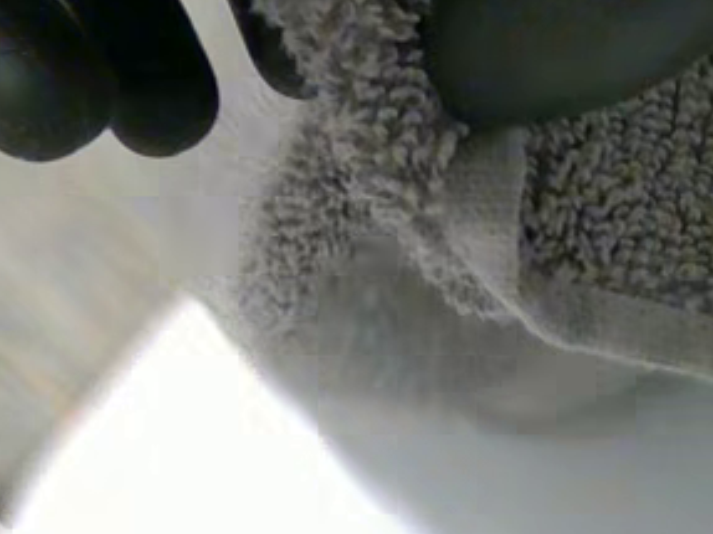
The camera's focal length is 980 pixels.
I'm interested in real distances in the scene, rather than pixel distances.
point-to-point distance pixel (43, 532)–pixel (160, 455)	118mm
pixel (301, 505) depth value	392mm
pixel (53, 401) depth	667mm
